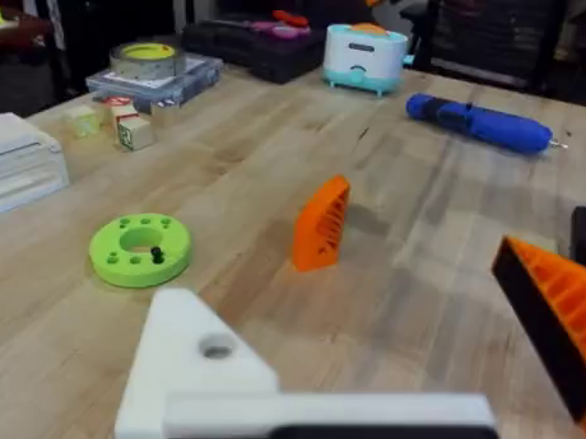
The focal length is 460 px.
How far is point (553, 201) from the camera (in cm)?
55.2
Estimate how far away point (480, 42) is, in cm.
156.3
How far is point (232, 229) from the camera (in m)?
0.47
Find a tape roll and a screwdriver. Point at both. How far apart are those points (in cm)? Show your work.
Tape roll: pixel (143, 61), depth ≈ 67.9 cm
Screwdriver: pixel (516, 132), depth ≈ 63.8 cm
Offset across the image ≈ 53.7 cm
Depth offset = 67.9 - 63.8 = 4.1 cm
Distance = √(offset across the image² + depth offset²) = √(53.7² + 4.1²) = 53.9 cm
